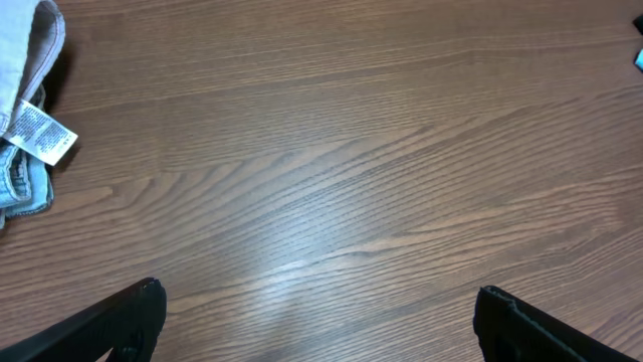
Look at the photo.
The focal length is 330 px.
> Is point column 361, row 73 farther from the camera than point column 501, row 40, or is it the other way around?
Point column 501, row 40.
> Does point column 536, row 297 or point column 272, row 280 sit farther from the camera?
Point column 536, row 297.
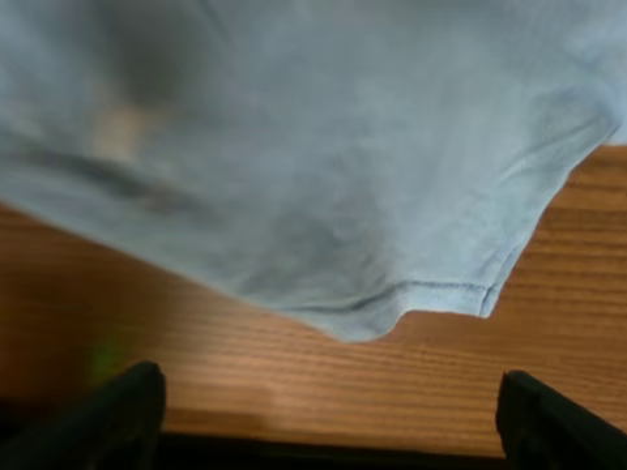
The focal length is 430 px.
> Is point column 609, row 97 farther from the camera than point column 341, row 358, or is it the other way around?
Point column 341, row 358.
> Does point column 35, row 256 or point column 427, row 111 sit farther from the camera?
Point column 35, row 256.
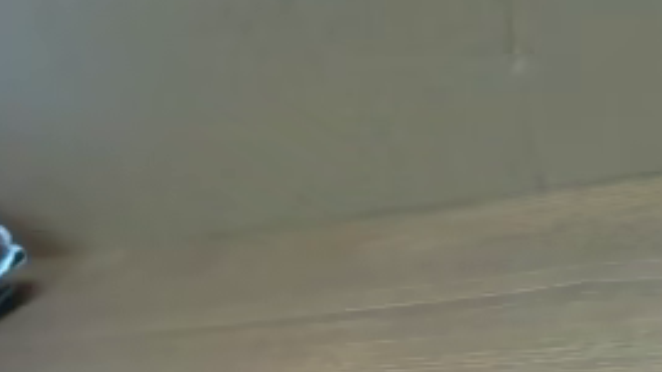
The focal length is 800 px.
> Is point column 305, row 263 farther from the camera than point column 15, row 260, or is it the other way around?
Point column 15, row 260.
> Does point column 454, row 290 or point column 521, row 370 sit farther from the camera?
Point column 454, row 290.
